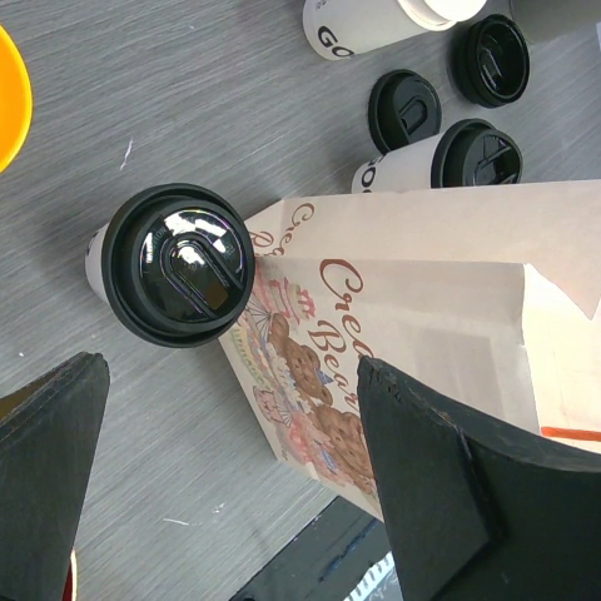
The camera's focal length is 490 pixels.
Ignoring left-right and up-down, how far ahead of the fingers along the approach axis is the black plastic lid at pixel (403, 103)?
Answer:
14.1 in.
Measure how far the paper bag at pixel (497, 294) is from the gripper's fingertips.
Answer:
3.7 in.
